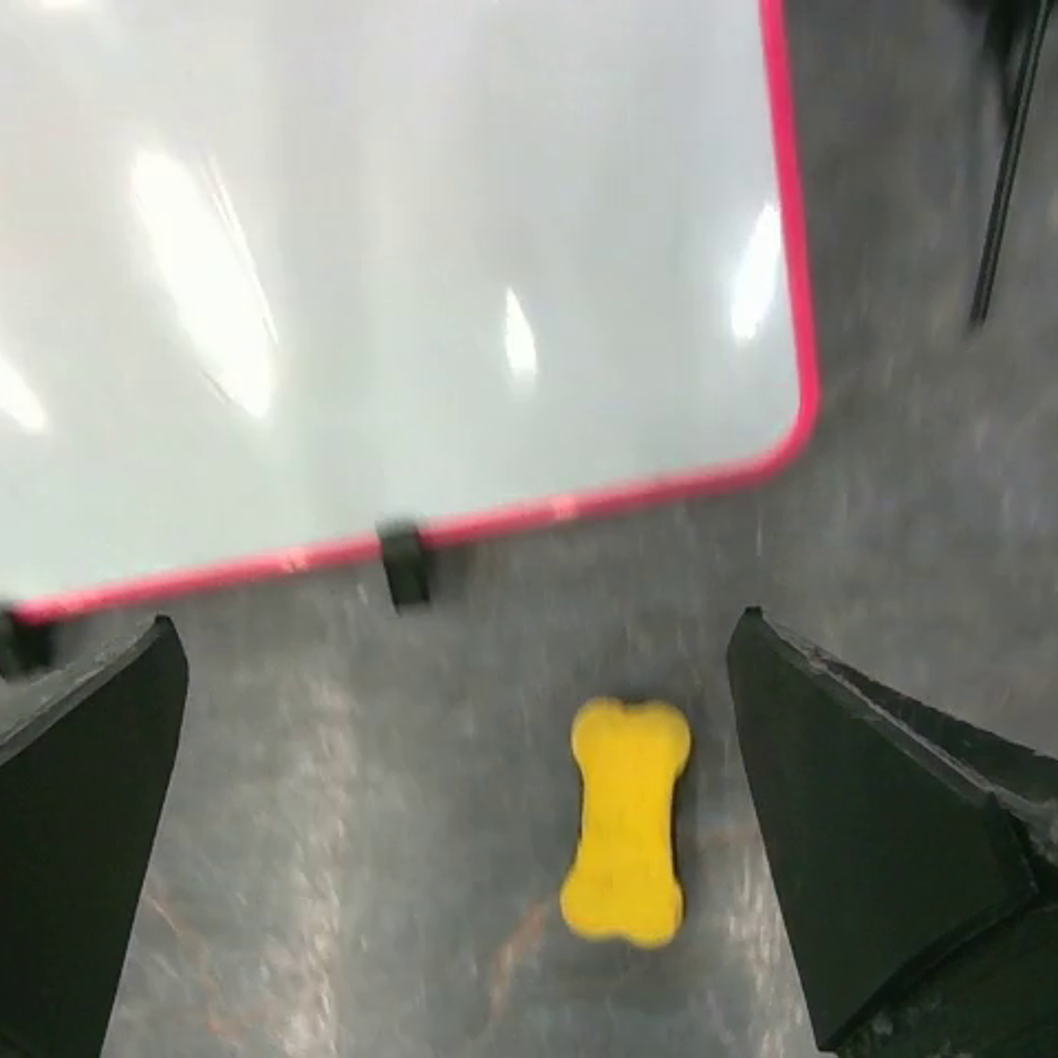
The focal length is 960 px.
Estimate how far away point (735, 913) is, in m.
0.303
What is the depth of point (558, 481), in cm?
30.9
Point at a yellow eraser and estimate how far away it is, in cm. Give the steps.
Pixel: (631, 739)
Endpoints: (620, 934), (631, 705)
Size in the image = √((631 - 620)² + (934 - 705)²) = 229 px
True size ≈ 6.9 cm
Depth = focal length × true size / size in the image = 960 × 6.9 / 229 = 28.9 cm
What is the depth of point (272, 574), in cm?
35.9
